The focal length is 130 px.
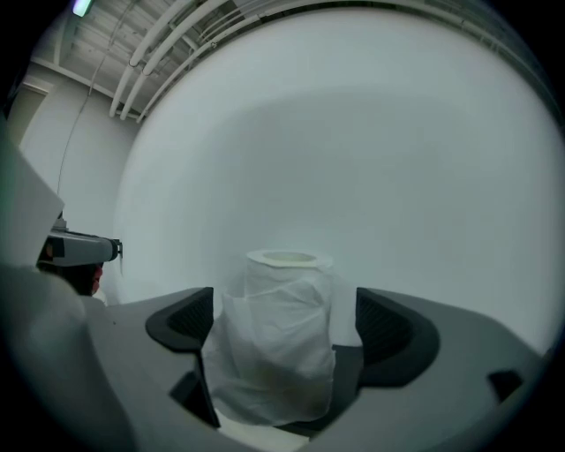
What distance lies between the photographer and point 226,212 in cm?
17.1

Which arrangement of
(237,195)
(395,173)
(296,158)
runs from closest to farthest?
(395,173) → (296,158) → (237,195)

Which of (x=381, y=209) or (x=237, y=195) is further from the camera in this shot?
(x=237, y=195)

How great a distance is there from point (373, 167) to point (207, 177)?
9.21 inches

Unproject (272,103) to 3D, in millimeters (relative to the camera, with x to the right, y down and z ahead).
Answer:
(-17, -192, 168)

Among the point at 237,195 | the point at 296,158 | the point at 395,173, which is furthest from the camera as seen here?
the point at 237,195

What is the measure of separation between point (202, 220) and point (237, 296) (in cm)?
12.4

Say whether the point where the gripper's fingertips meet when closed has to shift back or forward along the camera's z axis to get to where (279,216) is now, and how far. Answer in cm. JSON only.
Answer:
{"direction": "forward", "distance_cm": 3.6}

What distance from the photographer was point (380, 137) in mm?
110

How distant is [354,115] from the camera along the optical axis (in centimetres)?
12.2

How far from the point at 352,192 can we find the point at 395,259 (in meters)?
0.073

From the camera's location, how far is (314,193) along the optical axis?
0.430 feet

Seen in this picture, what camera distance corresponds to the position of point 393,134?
10.5 centimetres

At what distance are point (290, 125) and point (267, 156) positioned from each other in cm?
5.3

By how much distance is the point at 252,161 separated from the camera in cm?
16.5

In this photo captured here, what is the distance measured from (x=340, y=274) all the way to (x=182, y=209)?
0.898 ft

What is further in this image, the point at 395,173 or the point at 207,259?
the point at 207,259

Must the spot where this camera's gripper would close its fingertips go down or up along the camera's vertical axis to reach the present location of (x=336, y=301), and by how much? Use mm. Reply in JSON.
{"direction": "down", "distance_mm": 20}

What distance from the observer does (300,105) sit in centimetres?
14.9

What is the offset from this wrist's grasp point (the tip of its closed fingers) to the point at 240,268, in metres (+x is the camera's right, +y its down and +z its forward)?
(-0.045, 0.001, 0.047)

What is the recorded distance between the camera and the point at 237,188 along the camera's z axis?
0.169 m

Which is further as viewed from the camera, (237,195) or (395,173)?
(237,195)

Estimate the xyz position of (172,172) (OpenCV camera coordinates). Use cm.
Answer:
(-26.8, -12.7, 25.6)

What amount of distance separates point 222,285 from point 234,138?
223 mm

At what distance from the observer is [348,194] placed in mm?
119

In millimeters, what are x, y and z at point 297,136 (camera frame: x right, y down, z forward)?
(17, -108, 146)

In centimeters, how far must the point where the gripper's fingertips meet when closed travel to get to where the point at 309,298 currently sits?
3.5
